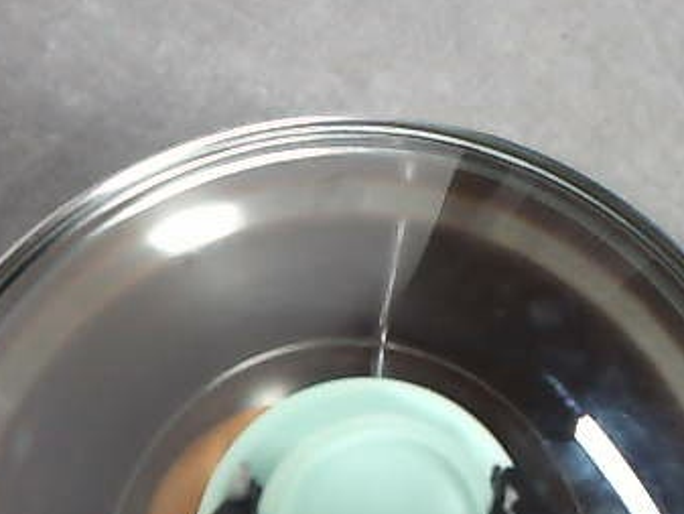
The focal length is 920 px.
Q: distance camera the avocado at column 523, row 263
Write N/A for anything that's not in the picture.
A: N/A
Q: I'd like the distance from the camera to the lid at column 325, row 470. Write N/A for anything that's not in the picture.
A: 0.115 m
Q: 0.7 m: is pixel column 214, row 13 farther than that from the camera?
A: no
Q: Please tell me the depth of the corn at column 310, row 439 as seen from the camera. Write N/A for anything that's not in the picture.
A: N/A
